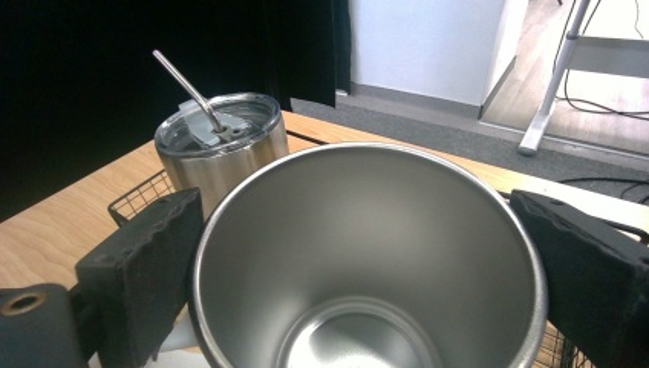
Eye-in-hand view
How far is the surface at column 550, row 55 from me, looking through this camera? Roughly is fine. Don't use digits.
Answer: Two hundred twenty-two centimetres
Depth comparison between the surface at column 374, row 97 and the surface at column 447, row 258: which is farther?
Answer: The surface at column 374, row 97
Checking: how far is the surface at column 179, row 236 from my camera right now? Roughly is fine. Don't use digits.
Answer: Eight centimetres
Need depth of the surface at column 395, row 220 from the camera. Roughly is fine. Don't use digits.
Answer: Eleven centimetres
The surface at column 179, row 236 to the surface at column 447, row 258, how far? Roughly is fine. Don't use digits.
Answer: Seven centimetres
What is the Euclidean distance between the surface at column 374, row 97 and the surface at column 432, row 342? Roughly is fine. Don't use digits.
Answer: Two hundred centimetres
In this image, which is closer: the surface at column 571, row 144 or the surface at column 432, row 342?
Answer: The surface at column 432, row 342
